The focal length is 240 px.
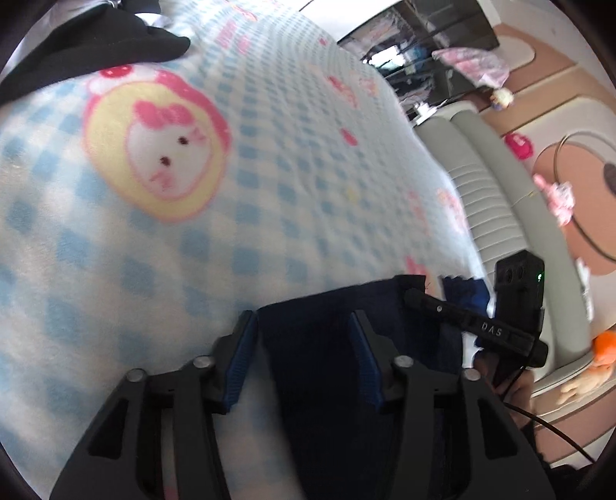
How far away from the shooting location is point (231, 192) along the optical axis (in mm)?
147

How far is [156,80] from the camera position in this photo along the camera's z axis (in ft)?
0.408

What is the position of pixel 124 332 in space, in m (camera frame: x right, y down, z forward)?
(-0.070, 0.030, 0.070)

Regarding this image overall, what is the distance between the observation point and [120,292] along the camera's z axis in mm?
76

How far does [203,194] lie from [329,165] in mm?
182

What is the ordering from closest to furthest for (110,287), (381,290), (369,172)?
1. (110,287)
2. (381,290)
3. (369,172)

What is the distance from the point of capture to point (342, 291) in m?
0.177

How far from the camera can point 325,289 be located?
0.171 metres

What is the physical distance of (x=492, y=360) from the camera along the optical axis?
18.0cm

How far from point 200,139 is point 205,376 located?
5.93 inches

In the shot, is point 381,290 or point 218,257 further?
point 381,290

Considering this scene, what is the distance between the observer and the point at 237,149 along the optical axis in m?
0.169

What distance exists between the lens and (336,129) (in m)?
0.356

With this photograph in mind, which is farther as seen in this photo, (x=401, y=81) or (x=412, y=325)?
(x=401, y=81)

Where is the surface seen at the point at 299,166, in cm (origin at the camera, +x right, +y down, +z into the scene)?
(-0.4, -8.7, 22.0)

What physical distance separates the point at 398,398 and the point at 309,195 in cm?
18.0

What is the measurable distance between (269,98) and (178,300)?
0.264m

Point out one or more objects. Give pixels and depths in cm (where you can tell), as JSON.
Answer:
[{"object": "checked blanket", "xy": [270, 162], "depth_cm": 19.0}, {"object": "navy cloth", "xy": [327, 384], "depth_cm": 13.2}, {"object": "black garment", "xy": [96, 42]}]
